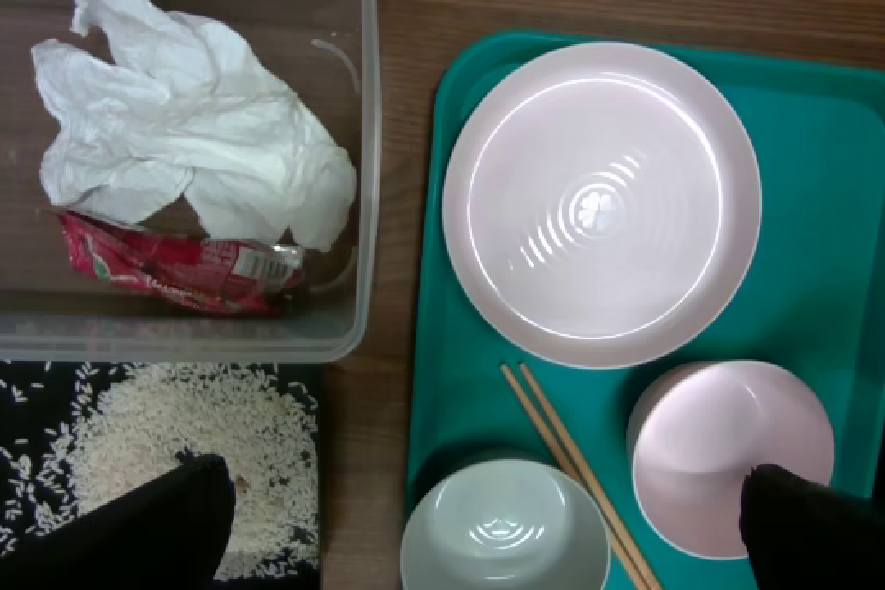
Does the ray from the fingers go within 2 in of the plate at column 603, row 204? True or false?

False.

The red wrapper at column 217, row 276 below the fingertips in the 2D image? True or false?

False.

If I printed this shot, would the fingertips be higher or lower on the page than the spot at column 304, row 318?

Lower.

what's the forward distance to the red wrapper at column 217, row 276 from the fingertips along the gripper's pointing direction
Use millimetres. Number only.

203

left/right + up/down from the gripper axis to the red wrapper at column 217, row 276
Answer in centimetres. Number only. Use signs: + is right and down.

[-15.4, 4.9]

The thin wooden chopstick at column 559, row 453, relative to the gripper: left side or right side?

right

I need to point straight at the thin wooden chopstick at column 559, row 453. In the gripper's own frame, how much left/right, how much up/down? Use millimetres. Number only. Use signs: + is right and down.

[45, 167]

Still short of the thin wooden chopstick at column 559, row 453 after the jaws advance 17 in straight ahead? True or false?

False.

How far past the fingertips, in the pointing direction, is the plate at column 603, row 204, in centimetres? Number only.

24.4

